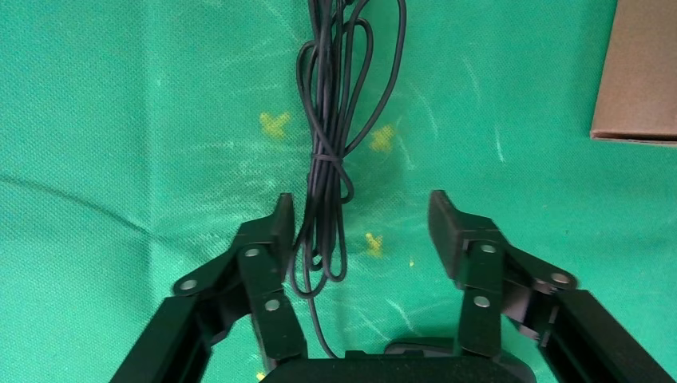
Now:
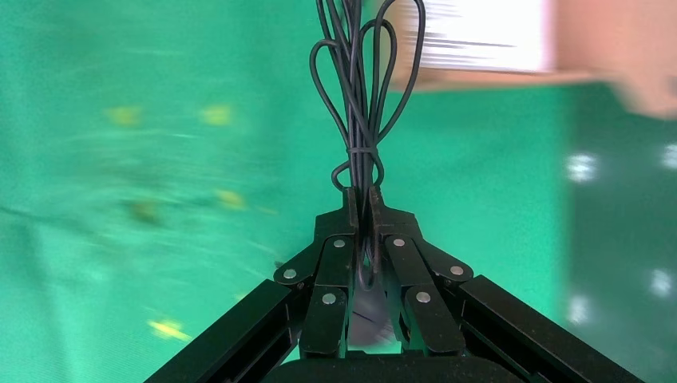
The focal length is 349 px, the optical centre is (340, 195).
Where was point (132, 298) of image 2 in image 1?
[245, 346]
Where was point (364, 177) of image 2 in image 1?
moved
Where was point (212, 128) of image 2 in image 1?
[375, 157]
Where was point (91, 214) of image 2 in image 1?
[217, 244]
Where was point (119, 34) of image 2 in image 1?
[291, 24]
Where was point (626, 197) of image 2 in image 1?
out of view
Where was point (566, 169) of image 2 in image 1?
out of view
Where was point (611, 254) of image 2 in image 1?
out of view
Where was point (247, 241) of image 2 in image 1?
[385, 298]
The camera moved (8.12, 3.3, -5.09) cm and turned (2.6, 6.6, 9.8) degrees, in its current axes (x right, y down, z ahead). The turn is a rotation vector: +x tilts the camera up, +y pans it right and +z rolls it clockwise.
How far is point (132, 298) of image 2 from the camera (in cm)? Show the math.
Match in image 1: (245, 346)
Lens distortion: small
With the camera's turn undone = (245, 346) rotated by (-2.6, -6.6, -9.8) degrees = (228, 389)
Parallax in x = 228 − 132 = 96 px
Pixels from centre = 228 − 340 = -112 px
Depth = (focal length × move right − pixels from centre × move ahead) / parallax = (349 × 8.12 − (-112) × (-5.09)) / 96 = (2833.88 − 570.08) / 96 = 2263.8 / 96 = 23.6 cm
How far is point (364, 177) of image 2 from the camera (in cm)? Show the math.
Match in image 1: it moved, so can't triangulate
Depth ≈ 14.6 cm
